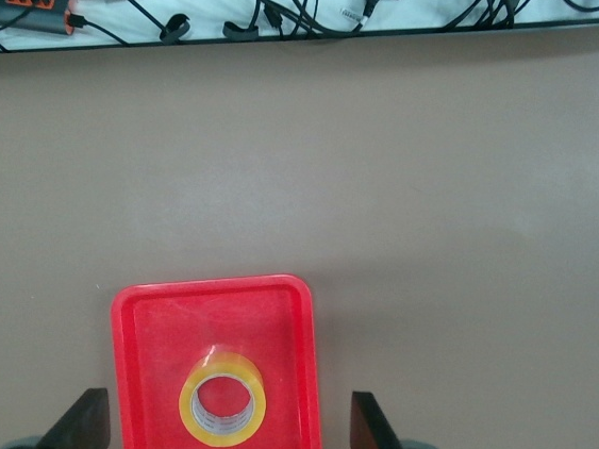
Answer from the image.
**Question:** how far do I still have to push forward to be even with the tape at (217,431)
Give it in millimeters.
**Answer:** about 348 millimeters

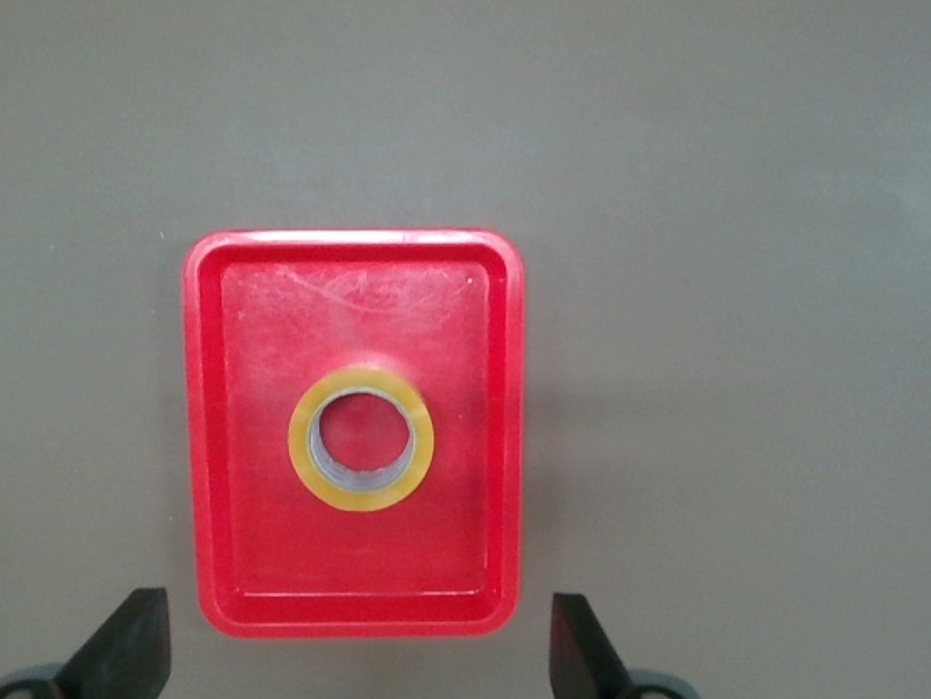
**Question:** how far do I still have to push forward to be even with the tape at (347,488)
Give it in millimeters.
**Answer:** about 333 millimeters

